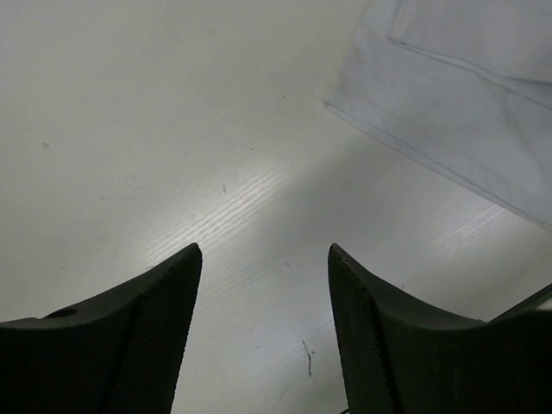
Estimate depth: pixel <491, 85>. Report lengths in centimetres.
About 34.3 cm
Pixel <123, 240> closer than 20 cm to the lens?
No
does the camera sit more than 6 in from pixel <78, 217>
Yes
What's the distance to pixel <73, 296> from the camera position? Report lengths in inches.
About 14.2 in
